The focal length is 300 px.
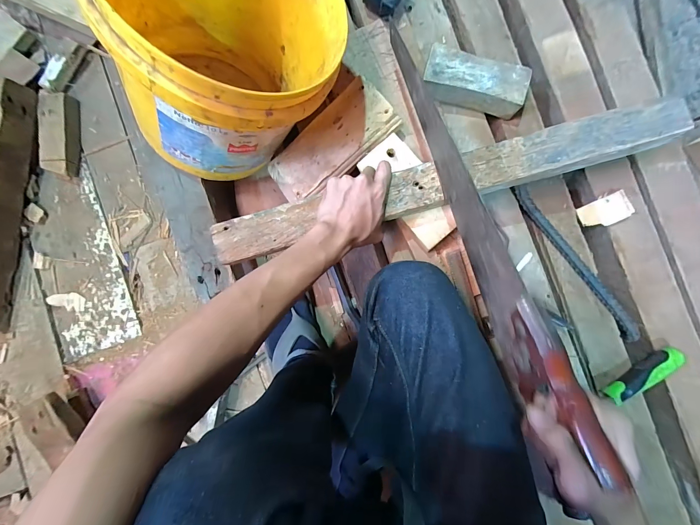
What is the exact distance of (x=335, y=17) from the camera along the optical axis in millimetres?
378

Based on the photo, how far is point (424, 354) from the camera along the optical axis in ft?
1.18

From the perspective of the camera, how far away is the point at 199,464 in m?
0.18

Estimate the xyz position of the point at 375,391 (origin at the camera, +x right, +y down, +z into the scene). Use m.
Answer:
(0.034, 0.171, 0.401)

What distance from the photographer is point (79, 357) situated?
2.118ft

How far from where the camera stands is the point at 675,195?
1.588ft

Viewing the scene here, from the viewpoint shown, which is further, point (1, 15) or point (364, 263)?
point (1, 15)

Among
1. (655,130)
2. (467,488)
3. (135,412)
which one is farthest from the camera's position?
(655,130)

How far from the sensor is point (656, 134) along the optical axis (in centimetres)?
38.4

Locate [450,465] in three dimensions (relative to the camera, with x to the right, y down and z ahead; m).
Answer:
(0.110, 0.223, 0.331)

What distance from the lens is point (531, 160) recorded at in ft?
1.31

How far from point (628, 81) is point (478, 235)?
457 millimetres

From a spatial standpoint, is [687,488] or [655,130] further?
[687,488]

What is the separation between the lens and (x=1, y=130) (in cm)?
58.0

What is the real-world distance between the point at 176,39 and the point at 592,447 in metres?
0.73

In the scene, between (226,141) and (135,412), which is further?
(226,141)

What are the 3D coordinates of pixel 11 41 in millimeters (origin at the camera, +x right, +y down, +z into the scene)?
(-712, -464, 635)

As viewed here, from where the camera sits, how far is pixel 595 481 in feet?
0.74

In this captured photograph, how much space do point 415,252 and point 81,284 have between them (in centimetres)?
70.7

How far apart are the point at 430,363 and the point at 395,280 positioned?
4.17 inches

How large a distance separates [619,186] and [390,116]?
400 mm

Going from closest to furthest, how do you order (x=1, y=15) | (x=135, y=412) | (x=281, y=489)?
(x=281, y=489), (x=135, y=412), (x=1, y=15)

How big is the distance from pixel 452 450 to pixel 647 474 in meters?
0.38
